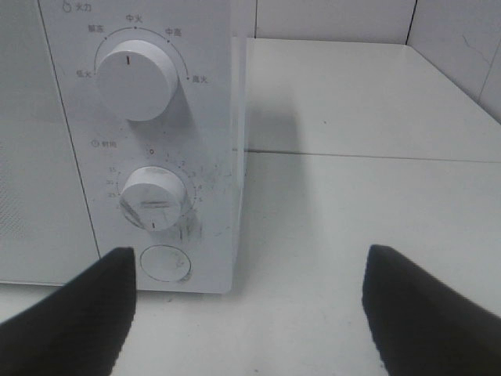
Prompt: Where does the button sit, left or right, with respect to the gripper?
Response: left

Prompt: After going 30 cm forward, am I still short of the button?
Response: Nope

